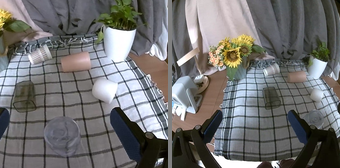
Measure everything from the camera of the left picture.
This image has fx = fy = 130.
Depth-wise, which is further back, the smoky cup at (25, 96) or the cloth at (99, 157)?
Answer: The smoky cup
What's the z-distance of the surface at (42, 71) from the camera?
Answer: Approx. 19.5 inches
How far is the smoky cup at (25, 96) located from the white cup at (105, 90)?
Answer: Approx. 9.1 inches
Need the closer of the surface at (16, 61) and the white cup at (105, 90) to the camera.
Answer: The white cup at (105, 90)
How far into the scene is the surface at (59, 140), counting from the camera?
Answer: Approx. 8.0 inches
Of the two, the surface at (67, 34) and the surface at (121, 68), which one is farther back?
Answer: The surface at (67, 34)
Find the depth of the pink cup at (76, 62).
Answer: Approx. 18.0 inches
How far back from the lens is the surface at (128, 49)?
Answer: Approx. 19.6 inches
